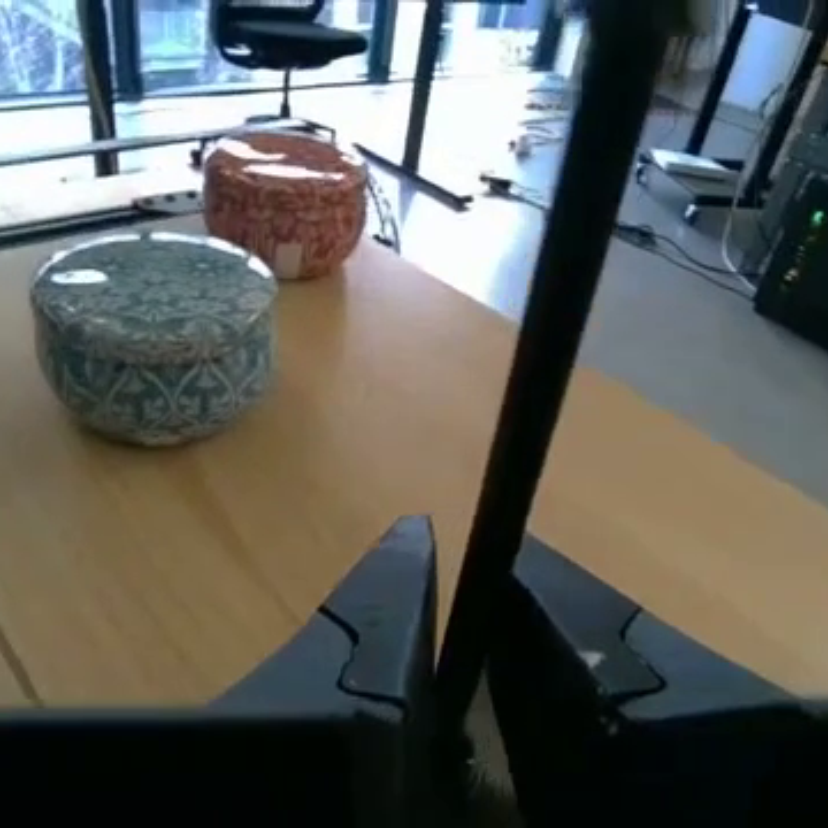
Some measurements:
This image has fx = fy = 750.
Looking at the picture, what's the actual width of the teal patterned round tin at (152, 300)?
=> 6 centimetres
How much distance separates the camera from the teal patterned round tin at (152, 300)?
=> 18 centimetres
